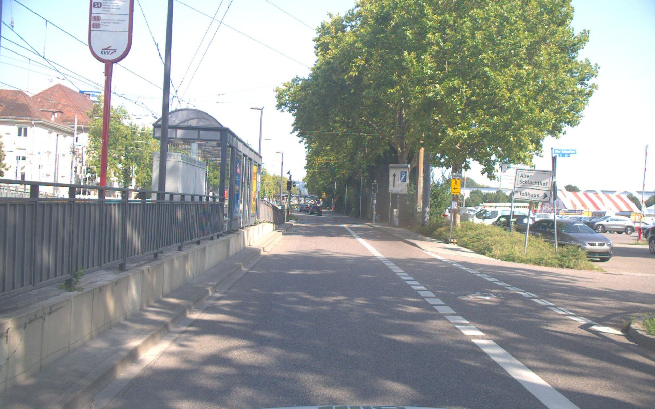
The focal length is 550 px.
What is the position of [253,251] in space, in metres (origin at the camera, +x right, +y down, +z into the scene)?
(-2.18, 1.32, 15.08)

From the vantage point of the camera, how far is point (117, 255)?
6363 mm

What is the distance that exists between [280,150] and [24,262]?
33.2 metres

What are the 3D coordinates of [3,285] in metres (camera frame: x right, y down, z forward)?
(-2.41, 0.59, 4.03)

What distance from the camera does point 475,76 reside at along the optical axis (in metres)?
27.5

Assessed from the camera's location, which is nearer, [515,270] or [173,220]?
[173,220]

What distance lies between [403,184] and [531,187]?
21295 millimetres

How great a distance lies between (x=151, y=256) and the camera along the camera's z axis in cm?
779

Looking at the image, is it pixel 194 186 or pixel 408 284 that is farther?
pixel 194 186

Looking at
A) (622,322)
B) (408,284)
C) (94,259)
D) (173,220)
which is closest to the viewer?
(94,259)

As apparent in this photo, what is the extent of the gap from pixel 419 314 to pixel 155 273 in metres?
3.60

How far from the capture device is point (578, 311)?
26.5 feet

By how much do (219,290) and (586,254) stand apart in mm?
15094

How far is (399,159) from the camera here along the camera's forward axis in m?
41.6

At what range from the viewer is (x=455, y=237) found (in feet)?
76.3

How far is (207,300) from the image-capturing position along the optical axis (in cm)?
827

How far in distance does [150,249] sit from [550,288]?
7080 millimetres

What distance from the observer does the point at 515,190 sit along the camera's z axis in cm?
1851

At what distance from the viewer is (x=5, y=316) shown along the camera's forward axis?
3.86 meters

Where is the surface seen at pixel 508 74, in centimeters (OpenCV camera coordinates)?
(760, -521, 2381)

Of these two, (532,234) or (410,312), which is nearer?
(410,312)

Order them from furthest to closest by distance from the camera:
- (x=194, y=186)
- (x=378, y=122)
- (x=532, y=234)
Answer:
(x=378, y=122)
(x=532, y=234)
(x=194, y=186)

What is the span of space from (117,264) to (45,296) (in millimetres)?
2140
